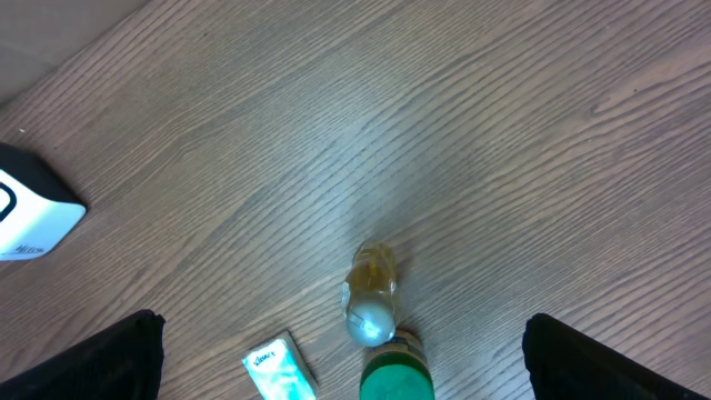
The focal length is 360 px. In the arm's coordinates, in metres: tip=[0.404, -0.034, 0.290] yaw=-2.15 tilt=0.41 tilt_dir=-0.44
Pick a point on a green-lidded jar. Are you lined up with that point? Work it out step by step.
Green-lidded jar: at (396, 379)
Where the gripper would land: (369, 225)
Offset right in the image ≈ 0.025 m
Offset up in the image ≈ -0.124 m
Image right, in the arm's axes = (cos(yaw), sin(yaw)) = (cos(-2.15), sin(-2.15)) = (-0.547, -0.837)
Image up, in the arm's axes = (-sin(yaw), cos(yaw)) = (0.837, -0.547)
Move = offset right * image right + offset up * image up = 0.025 * (-0.547, -0.837) + (-0.124) * (0.837, -0.547) = (-0.117, 0.047) m
New position = tip + move = (0.404, -0.034) + (-0.117, 0.047) = (0.287, 0.013) m
Distance to move = sqrt((-0.117)^2 + 0.047^2) = 0.126 m
Lined up (within 0.02 m)? 0.126 >= 0.02, so no
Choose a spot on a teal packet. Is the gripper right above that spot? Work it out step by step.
Teal packet: at (274, 365)
Where the gripper would land: (369, 225)
Offset right in the image ≈ -0.097 m
Offset up in the image ≈ -0.146 m
Image right, in the arm's axes = (cos(yaw), sin(yaw)) = (cos(-2.15), sin(-2.15)) = (-0.547, -0.837)
Image up, in the arm's axes = (-sin(yaw), cos(yaw)) = (0.837, -0.547)
Move = offset right * image right + offset up * image up = -0.097 * (-0.547, -0.837) + (-0.146) * (0.837, -0.547) = (-0.069, 0.161) m
New position = tip + move = (0.404, -0.034) + (-0.069, 0.161) = (0.335, 0.127) m
Distance to move = sqrt((-0.069)^2 + 0.161^2) = 0.175 m
Lined up (within 0.02 m)? 0.175 >= 0.02, so no
